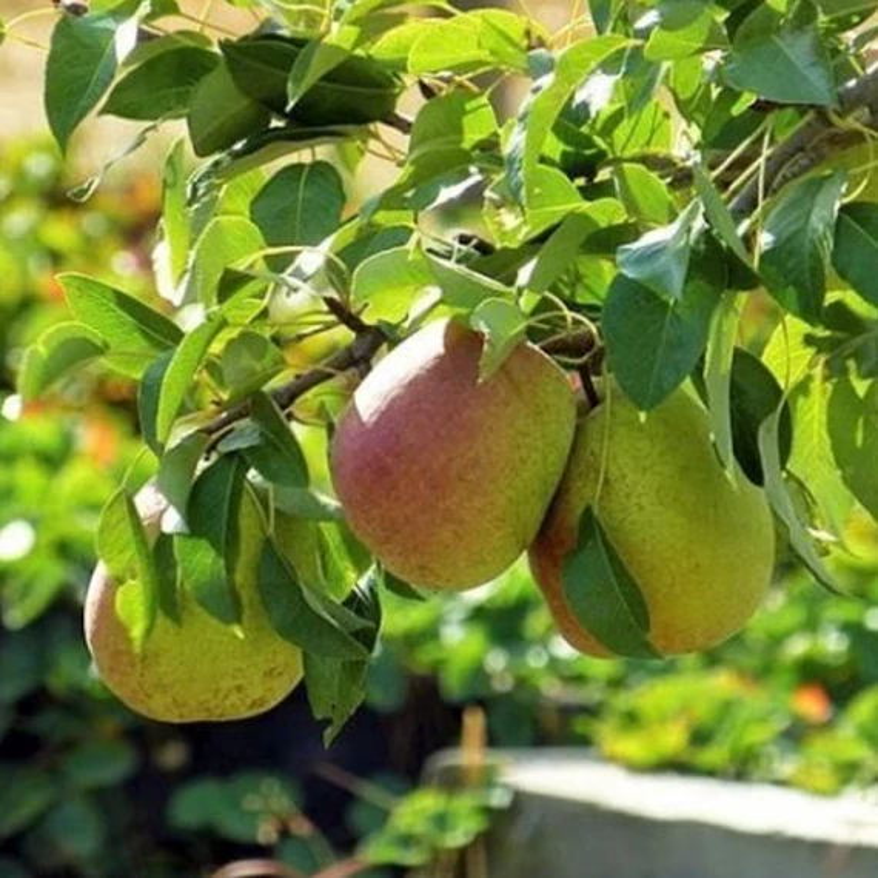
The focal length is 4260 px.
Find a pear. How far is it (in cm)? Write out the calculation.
Pixel: (660, 522)
Opposite edges: (598, 405), (718, 643)
Span in pixels = sqrt((718 - 598)^2 + (643 - 405)^2) = 267 px
Actual span: about 8.4 cm
Distance from the camera = focal length * actual span / span in pixels = 4260 * 8.4 / 267 = 134.0 cm
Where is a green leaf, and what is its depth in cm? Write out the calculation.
Pixel: (787, 502)
Opposite edges: (761, 424), (837, 593)
Span in pixels = sqrt((837 - 761)^2 + (593 - 424)^2) = 185 px
Actual span: about 5.7 cm
Distance from the camera = focal length * actual span / span in pixels = 4260 * 5.7 / 185 = 131.3 cm
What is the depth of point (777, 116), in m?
1.374
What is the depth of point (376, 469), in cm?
132.9
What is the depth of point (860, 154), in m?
1.354
